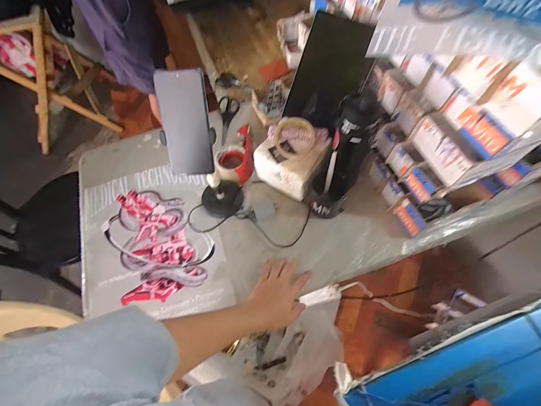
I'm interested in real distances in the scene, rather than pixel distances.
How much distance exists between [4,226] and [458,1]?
1489 mm

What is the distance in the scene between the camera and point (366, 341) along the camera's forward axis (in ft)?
4.147

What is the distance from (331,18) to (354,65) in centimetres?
11.7

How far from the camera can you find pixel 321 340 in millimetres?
817

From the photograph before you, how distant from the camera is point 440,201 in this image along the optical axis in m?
0.687

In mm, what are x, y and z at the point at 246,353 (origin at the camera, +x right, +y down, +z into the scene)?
(-80, 504, 961)

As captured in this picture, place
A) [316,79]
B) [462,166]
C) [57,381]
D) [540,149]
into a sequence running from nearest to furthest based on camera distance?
[57,381]
[462,166]
[540,149]
[316,79]

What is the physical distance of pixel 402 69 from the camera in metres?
0.574

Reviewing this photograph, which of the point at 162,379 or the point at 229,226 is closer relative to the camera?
the point at 162,379

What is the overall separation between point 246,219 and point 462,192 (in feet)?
1.718

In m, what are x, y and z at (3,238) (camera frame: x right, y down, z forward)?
(-0.954, 0.126, 1.025)

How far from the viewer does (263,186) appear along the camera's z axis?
78.0 centimetres

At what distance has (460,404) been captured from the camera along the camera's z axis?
37.3 cm

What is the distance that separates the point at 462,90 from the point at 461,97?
1.1cm

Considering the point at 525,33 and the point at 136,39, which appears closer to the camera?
the point at 525,33

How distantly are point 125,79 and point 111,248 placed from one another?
1.079 metres

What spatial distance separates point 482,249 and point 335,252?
73.3cm

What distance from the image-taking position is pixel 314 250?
2.224 feet

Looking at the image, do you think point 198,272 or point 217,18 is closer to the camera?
point 198,272

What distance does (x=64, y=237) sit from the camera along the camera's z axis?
1.214 metres

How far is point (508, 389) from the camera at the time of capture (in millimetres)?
378

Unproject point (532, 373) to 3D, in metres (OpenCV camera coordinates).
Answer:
(0.353, 0.229, 0.386)

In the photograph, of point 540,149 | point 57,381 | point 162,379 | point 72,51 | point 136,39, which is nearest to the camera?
point 57,381
